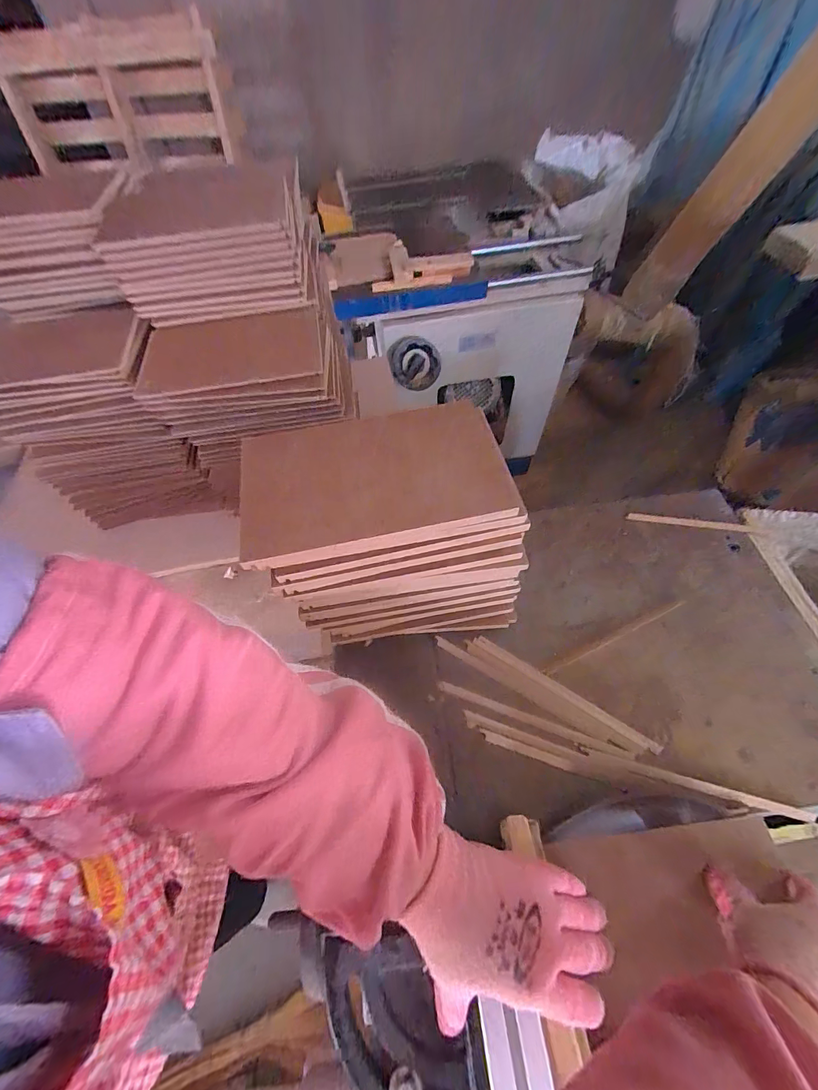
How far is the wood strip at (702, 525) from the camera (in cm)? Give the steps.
Opposite edges: (627, 514), (762, 533)
Actual size ≈ 17.6 cm
Apparent size = sqrt((762 - 627)^2 + (533 - 514)^2) = 136 px
Focal length ≈ 390 px
Distance from the camera = focal length * actual size / apparent size = 390 * 17.6 / 136 = 50.5 cm
